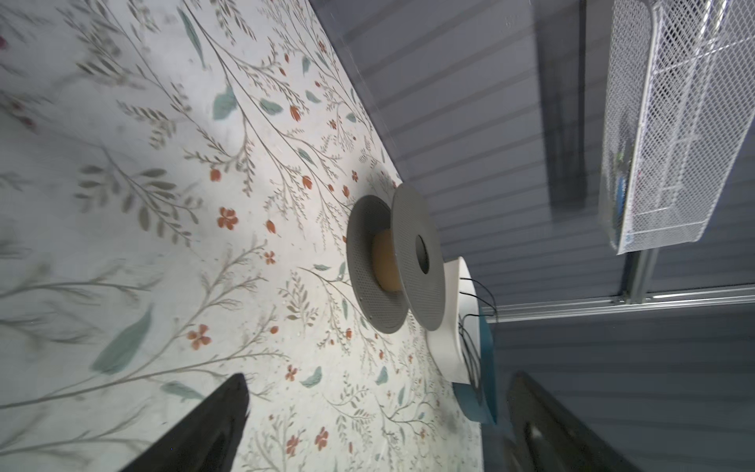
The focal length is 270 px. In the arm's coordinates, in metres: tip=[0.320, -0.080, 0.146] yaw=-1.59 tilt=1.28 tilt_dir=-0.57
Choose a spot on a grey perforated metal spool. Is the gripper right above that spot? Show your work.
Grey perforated metal spool: at (383, 305)
Going straight down, the gripper lands at: (175, 391)
Offset right in the picture ~ 0.244 m
Offset up in the picture ~ 0.099 m
Picture right, in the arm's axes = (cos(yaw), sin(yaw)) = (cos(-1.59), sin(-1.59)) = (-0.019, -1.000)
Picture up, in the arm's axes = (-sin(yaw), cos(yaw)) = (1.000, -0.019)
Move = offset right * picture right + offset up * picture up = 0.244 * (-0.019, -1.000) + 0.099 * (1.000, -0.019) = (0.094, -0.246) m
Target = tip + move = (0.320, -0.080) + (0.094, -0.246) = (0.414, -0.326) m
Length of the move = sqrt(0.094**2 + (-0.246)**2) = 0.263 m
Lined up (within 0.02 m)? 0.263 >= 0.02, so no
